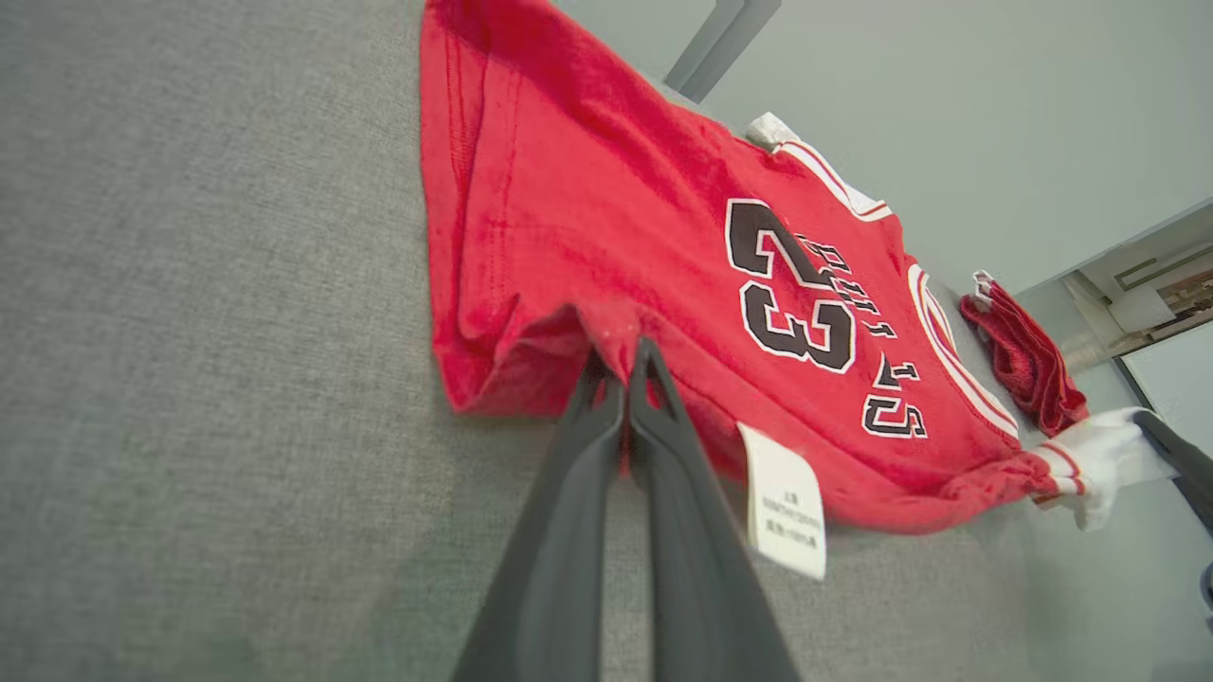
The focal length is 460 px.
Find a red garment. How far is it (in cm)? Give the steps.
Location: (1029, 366)
Opposite edges: (995, 374), (1045, 334)
Apparent size = sqrt((1045 - 995)**2 + (374 - 334)**2) = 64 px
Physical size ~ 5.5 cm
Depth = focal length * physical size / apparent size = 460 * 5.5 / 64 = 39.5 cm
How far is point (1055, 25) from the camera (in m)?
0.60
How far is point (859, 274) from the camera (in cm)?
34.6
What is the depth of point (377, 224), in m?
0.16
